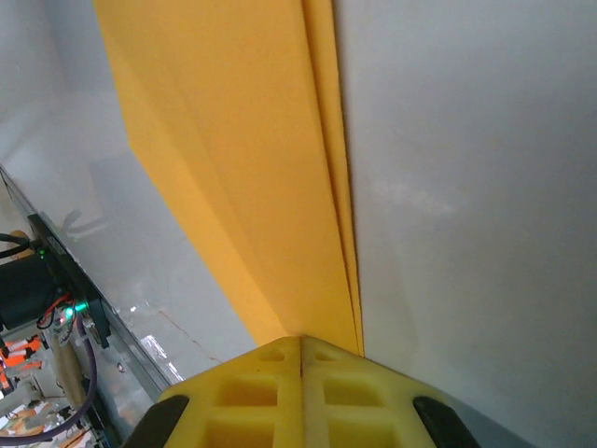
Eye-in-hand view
1. the depth at the long layered paper near (x=242, y=168)?
Options: 2.3 cm | 4.4 cm | 8.6 cm
8.6 cm
2. distance from camera to the point at (x=52, y=201)?
Options: 18.4 cm | 31.1 cm | 6.4 cm | 10.9 cm
31.1 cm
3. From the camera's viewpoint, is the point at (x=190, y=319) closer in than the point at (x=32, y=85)?
Options: No | Yes
Yes
4. What's the range from the camera to the point at (x=343, y=309)?
Options: 11.1 cm | 7.8 cm
7.8 cm
5. The point at (x=34, y=27) or the point at (x=383, y=305): which one is nearer the camera?
Options: the point at (x=383, y=305) | the point at (x=34, y=27)
the point at (x=383, y=305)
6. From the long layered paper near (x=242, y=168), how far is the point at (x=190, y=319)?
Options: 9.4 cm | 5.5 cm
9.4 cm
7. Work out how far the point at (x=156, y=311) is from the camera's viewpoint.
Options: 40.3 cm | 27.7 cm | 13.1 cm | 19.1 cm
19.1 cm
